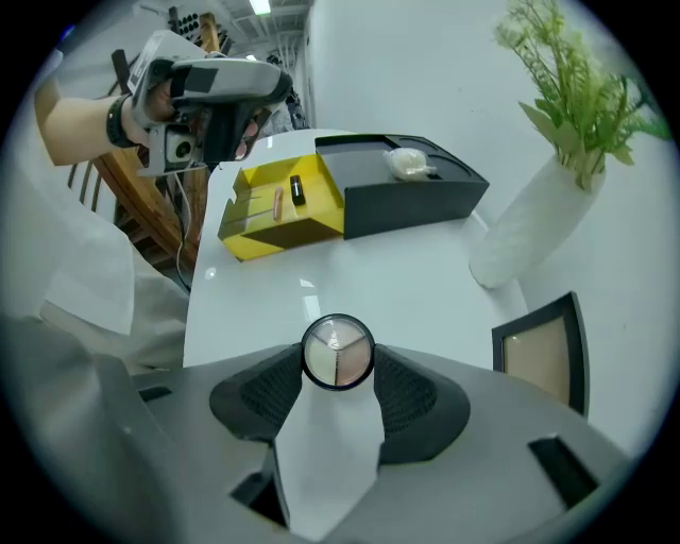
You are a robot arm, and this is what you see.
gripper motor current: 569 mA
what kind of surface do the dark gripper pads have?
a textured, bumpy grid
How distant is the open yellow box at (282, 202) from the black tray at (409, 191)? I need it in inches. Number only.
8.2
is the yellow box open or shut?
the yellow box is open, with a few small things inside.
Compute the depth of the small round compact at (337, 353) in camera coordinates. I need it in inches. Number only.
4.3
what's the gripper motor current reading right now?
the gripper motor current is 569 mA.
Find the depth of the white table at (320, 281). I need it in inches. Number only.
7.6
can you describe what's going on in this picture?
a gripper holds a small round item with pale sections over a white table with a couple of boxes, a frame and a vase of greenery, while someone's hand holds another device nearby.
